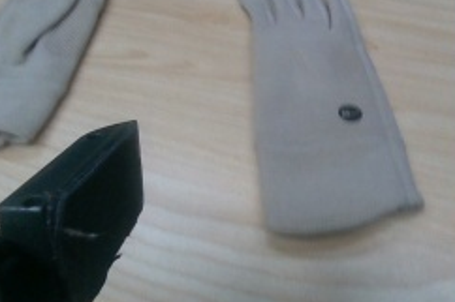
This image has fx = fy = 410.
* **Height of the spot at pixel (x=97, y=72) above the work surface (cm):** 0.0
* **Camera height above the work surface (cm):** 19.4
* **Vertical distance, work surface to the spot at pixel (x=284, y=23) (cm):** 1.9
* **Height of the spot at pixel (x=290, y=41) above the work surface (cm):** 1.8
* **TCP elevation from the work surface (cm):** 10.6
